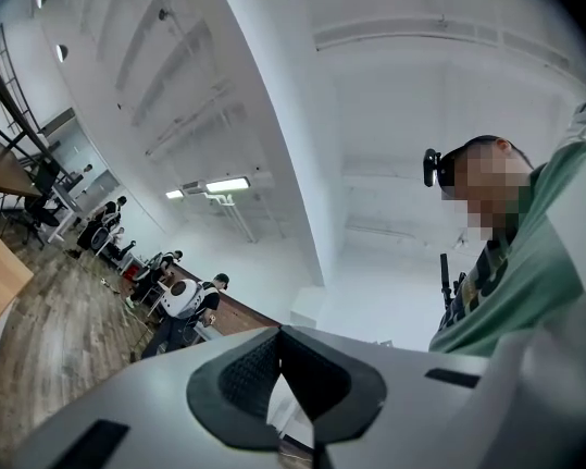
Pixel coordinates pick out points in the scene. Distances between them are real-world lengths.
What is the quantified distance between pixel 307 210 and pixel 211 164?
3.11 metres

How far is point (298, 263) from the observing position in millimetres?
3073

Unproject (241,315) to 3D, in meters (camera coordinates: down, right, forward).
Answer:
(1.463, -0.911, 2.681)

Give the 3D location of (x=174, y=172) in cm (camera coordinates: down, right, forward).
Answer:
(-199.3, -360.9, 420.4)

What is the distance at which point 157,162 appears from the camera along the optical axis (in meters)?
4.20

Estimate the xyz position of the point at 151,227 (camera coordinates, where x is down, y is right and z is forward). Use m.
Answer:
(-0.299, -4.844, 4.506)

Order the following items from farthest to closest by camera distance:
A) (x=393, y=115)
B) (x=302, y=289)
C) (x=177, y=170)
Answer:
1. (x=177, y=170)
2. (x=302, y=289)
3. (x=393, y=115)

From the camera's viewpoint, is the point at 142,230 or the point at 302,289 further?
the point at 142,230

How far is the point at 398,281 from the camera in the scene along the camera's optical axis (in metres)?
2.24

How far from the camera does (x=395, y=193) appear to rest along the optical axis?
6.924ft

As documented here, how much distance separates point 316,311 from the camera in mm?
2095

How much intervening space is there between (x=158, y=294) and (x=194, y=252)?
1488 mm

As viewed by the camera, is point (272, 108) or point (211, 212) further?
point (211, 212)

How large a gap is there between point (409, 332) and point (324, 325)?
115.9cm

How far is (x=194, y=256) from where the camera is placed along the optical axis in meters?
4.05

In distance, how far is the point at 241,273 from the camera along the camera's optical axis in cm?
324.5

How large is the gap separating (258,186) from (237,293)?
207.2 centimetres

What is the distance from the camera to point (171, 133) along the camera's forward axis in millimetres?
3037

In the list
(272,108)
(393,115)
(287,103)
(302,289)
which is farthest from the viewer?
(302,289)

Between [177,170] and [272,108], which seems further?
[177,170]

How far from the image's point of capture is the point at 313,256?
189.0 cm

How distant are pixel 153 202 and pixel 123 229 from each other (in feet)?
4.73

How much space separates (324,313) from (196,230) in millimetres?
4802
